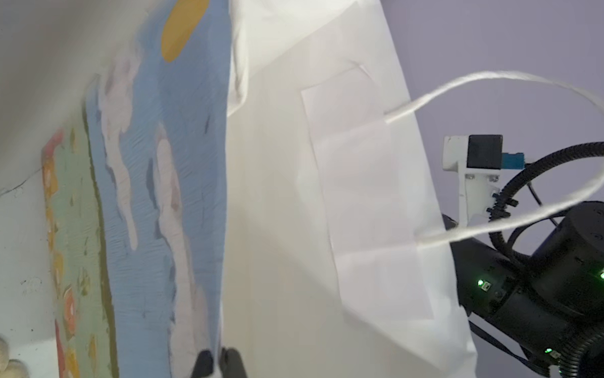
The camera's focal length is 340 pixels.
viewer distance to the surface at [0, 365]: 26.6 centimeters
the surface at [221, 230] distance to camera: 9.0 centimeters
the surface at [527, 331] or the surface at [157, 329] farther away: The surface at [527, 331]
